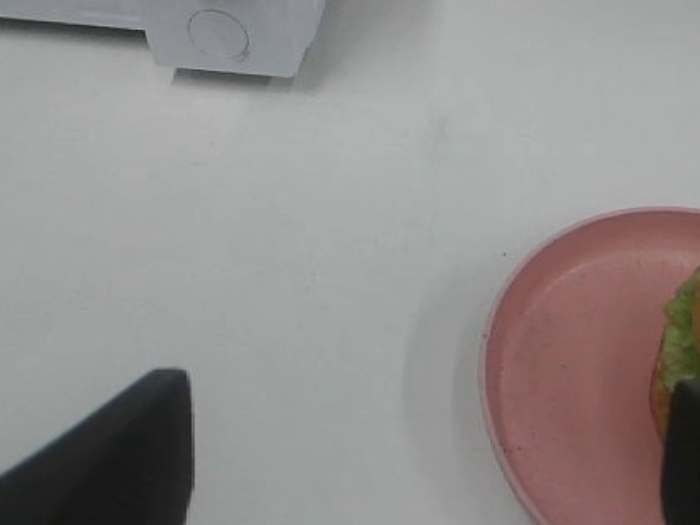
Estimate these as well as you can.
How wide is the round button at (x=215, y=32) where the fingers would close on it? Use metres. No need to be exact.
approximately 0.03 metres
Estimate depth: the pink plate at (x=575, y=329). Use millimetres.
approximately 402 millimetres
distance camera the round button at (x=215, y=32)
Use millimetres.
approximately 484 millimetres
